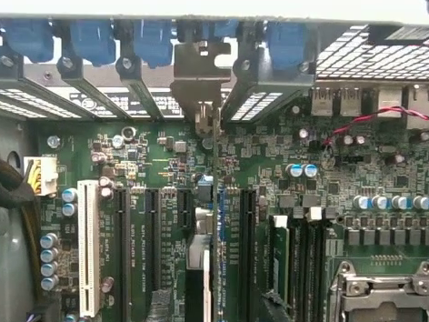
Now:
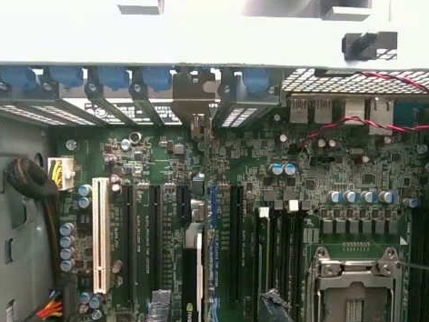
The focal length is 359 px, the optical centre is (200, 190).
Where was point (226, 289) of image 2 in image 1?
[235, 310]
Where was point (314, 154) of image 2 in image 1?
[339, 152]
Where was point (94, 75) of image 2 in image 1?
[69, 45]
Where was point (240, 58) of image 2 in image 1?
[274, 10]
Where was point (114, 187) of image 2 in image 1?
[103, 192]
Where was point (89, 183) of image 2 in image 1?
[75, 186]
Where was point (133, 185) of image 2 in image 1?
[126, 188]
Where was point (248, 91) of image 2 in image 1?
[274, 68]
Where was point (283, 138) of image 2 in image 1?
[303, 134]
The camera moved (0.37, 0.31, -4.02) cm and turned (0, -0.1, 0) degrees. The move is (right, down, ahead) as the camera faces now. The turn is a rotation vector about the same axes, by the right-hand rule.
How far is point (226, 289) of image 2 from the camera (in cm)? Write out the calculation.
In image 1: (235, 310)
Lens distortion: small
With the camera's turn undone = (235, 310) rotated by (0, 0.1, 0) degrees = (236, 310)
Parallax in y = 310 − 289 = 21 px
Pixels from centre = 310 − 190 = 120 px
Depth = (focal length × move down − pixels from centre × move ahead) ÷ parallax = (359 × 0.31 − 120 × (-4.02)) ÷ 21 = (111.29 − (-482.4)) ÷ 21 = 593.69 ÷ 21 = 28.3 cm
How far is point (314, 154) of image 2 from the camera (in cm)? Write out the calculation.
In image 1: (339, 152)
Lens distortion: small
With the camera's turn undone = (339, 152) rotated by (0, 0.1, 0) degrees = (340, 152)
Parallax in x = 340 − 314 = 26 px
Pixels from centre = 340 − 200 = 140 px
Depth = (focal length × move right − pixels from centre × move ahead) ÷ parallax = (359 × 0.37 − 140 × (-4.02)) ÷ 26 = (132.83 − (-562.8)) ÷ 26 = 695.63 ÷ 26 = 26.8 cm
